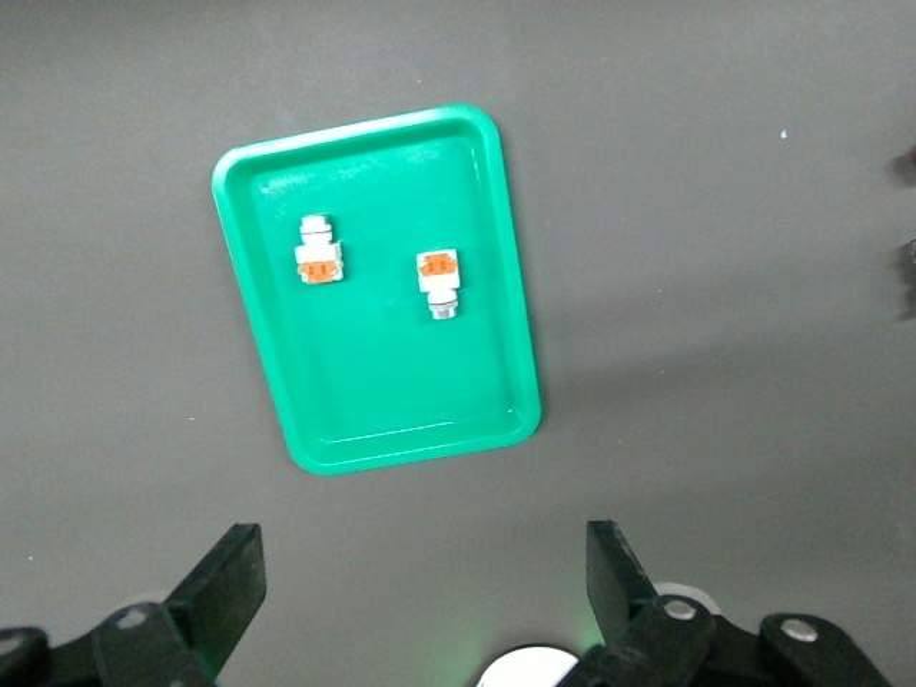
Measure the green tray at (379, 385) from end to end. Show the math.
True size ≈ 33.0 cm
Edges: (348, 126), (415, 459)
Size in the image = sqrt((415 - 348)^2 + (459 - 126)^2) = 340 px
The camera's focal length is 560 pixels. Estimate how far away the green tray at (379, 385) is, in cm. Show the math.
Depth = focal length * true size / size in the image = 560 * 33.0 / 340 = 54.4 cm
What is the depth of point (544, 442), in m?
0.60
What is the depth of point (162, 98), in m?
0.51
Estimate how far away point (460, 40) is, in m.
0.49
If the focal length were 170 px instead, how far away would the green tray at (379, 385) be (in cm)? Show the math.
Depth = focal length * true size / size in the image = 170 * 33.0 / 340 = 16.5 cm
